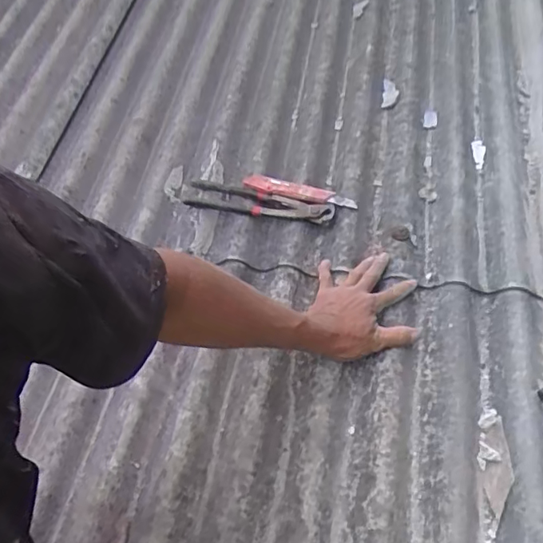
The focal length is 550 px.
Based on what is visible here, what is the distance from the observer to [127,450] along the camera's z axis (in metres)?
0.630

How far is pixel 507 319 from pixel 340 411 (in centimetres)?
24.4

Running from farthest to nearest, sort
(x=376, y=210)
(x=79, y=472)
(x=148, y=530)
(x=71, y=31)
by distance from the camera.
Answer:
(x=71, y=31), (x=376, y=210), (x=79, y=472), (x=148, y=530)

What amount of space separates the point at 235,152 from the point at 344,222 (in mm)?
227

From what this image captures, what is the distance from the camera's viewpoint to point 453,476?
57.5cm

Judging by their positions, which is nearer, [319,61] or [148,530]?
[148,530]

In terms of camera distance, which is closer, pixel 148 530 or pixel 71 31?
pixel 148 530

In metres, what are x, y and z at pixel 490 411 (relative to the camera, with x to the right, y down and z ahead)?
(0.251, 0.161, 0.628)

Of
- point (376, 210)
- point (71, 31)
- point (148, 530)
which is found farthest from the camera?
point (71, 31)

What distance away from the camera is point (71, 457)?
2.084 ft

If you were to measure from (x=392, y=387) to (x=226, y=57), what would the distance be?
679mm

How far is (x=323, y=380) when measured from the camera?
651 millimetres

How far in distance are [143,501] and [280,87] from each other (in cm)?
69.6

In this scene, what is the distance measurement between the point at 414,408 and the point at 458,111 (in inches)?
21.04

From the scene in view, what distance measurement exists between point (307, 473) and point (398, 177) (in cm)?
45.6

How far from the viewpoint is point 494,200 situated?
804mm

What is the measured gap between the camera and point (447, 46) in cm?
99.4

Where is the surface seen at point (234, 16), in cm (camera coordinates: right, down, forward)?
(-7.2, -49.4, 106.0)

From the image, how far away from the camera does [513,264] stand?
2.405ft

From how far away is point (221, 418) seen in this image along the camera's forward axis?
649 millimetres

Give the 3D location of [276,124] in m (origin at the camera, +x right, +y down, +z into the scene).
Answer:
(0.008, -0.240, 0.895)

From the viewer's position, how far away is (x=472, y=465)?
0.592m

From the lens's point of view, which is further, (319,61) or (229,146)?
(319,61)
